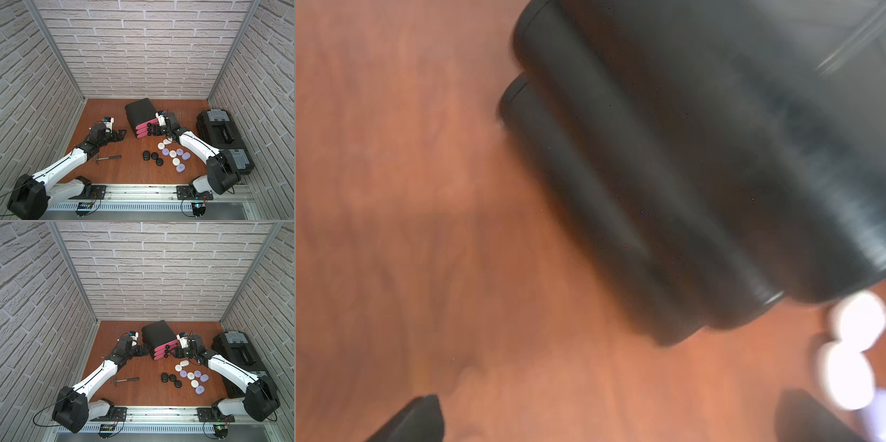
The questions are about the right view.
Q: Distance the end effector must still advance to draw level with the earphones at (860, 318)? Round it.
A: 18 centimetres or so.
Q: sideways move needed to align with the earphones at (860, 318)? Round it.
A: My estimate is 23 centimetres right.
